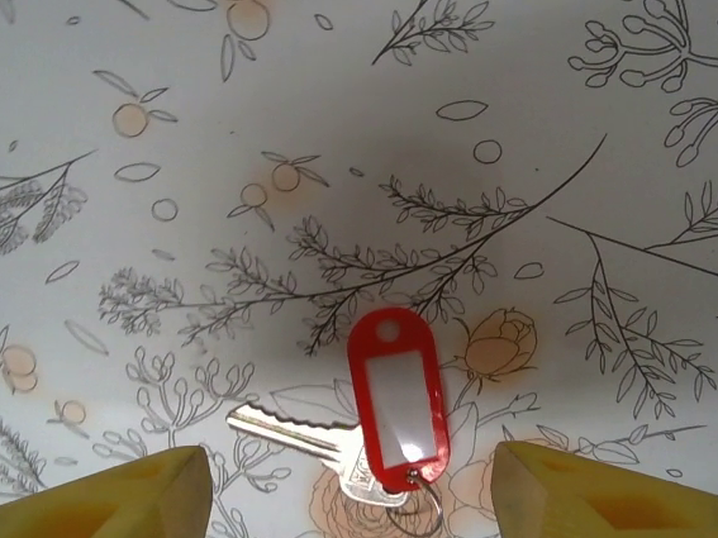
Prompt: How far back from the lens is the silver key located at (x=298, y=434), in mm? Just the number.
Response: 132

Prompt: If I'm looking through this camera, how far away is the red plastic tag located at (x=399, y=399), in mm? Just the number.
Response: 127

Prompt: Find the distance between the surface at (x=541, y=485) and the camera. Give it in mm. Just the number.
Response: 72

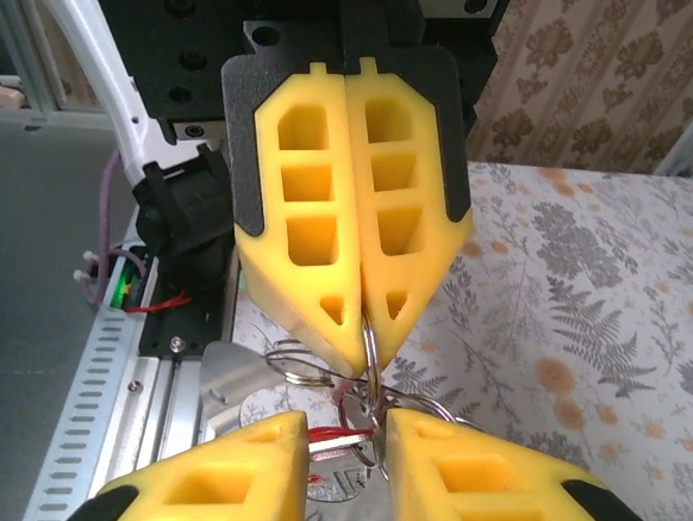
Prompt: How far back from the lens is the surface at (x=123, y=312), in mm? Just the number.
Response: 451

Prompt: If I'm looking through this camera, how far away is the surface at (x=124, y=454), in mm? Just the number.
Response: 366

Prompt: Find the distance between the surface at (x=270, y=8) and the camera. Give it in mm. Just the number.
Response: 106

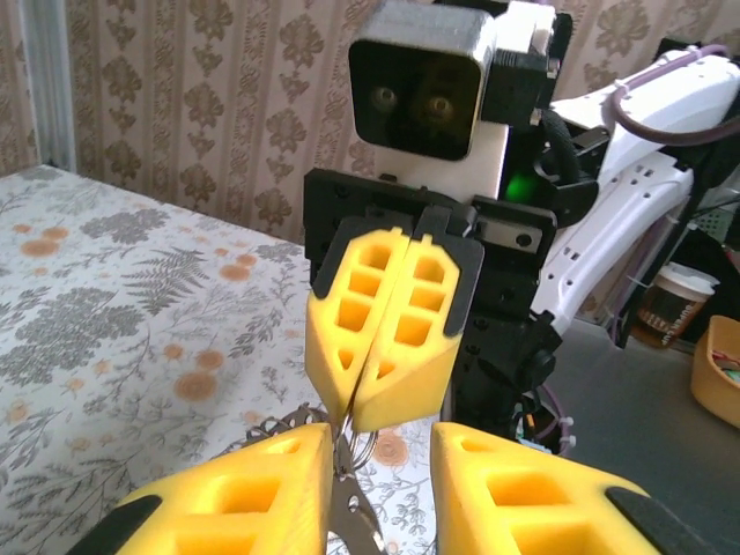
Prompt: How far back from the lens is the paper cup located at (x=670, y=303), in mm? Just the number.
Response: 730

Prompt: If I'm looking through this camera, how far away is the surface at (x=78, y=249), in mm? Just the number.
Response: 584

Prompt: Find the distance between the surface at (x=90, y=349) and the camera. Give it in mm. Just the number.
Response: 453

